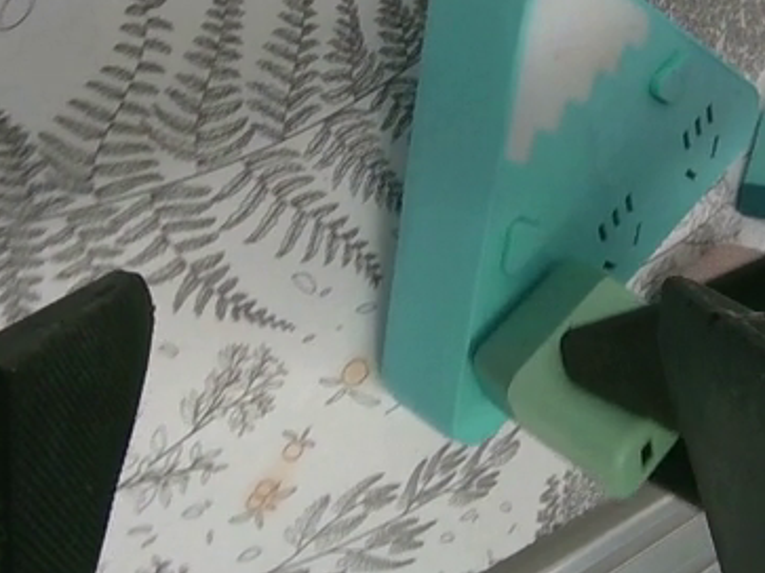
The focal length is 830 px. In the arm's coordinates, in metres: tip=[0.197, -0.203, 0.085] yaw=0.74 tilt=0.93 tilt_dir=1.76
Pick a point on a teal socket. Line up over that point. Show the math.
Teal socket: pixel (519, 186)
Spot straight below the gripper: (234, 231)
Offset right in the picture ~ 0.053 m
Offset up in the picture ~ 0.012 m
Picture right, in the arm's axes = (cos(yaw), sin(yaw)) = (cos(0.74), sin(0.74)) = (0.738, 0.674)
Picture up, in the arm's axes = (-sin(yaw), cos(yaw)) = (-0.674, 0.738)
Move = offset right * picture right + offset up * picture up = 0.053 * (0.738, 0.674) + 0.012 * (-0.674, 0.738) = (0.031, 0.045) m
Target = tip + move = (0.197, -0.203) + (0.031, 0.045) = (0.228, -0.158) m
Distance to move = sqrt(0.031**2 + 0.045**2) = 0.055 m
Lined up to begin with (within 0.02 m)? 0.055 >= 0.02, so no
